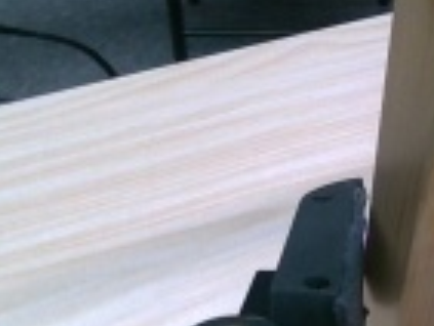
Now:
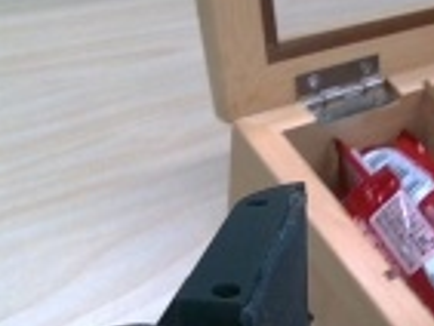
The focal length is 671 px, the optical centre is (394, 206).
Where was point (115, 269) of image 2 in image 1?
out of view
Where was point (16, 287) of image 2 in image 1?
out of view
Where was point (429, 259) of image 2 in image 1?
out of view
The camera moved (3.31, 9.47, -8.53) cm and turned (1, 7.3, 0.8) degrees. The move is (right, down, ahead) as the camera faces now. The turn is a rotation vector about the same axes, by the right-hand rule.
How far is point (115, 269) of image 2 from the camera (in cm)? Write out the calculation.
Same point in image 1: out of view, so can't triangulate
Depth ≈ 26.6 cm
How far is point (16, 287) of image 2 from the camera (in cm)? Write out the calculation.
Same point in image 1: out of view, so can't triangulate
Depth ≈ 25.1 cm
